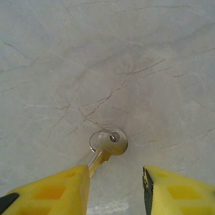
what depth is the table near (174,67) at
101 mm
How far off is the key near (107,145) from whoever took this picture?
113 mm
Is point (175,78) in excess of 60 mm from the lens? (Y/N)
Y
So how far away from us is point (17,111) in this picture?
116 mm
